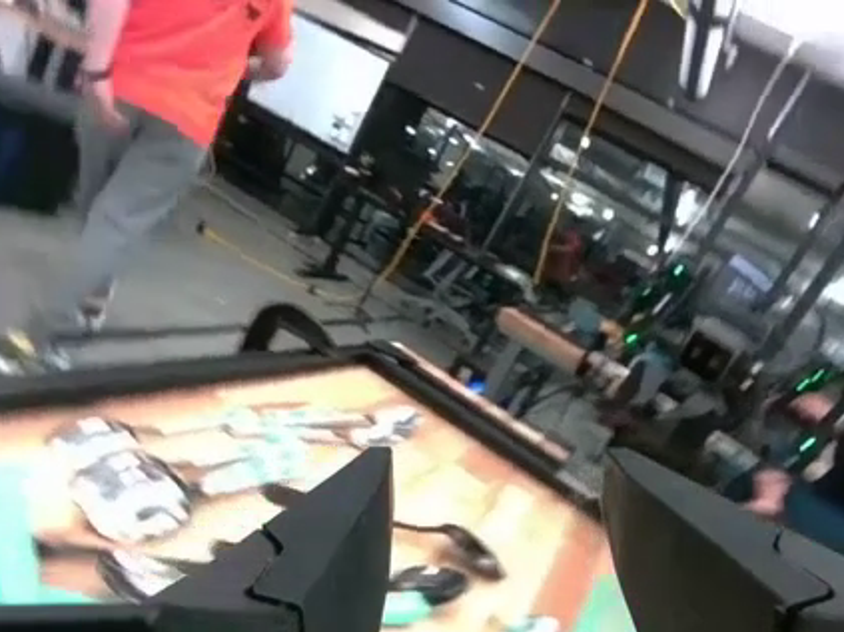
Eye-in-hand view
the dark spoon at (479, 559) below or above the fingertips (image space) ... Below.
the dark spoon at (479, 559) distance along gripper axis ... 32.4 cm.
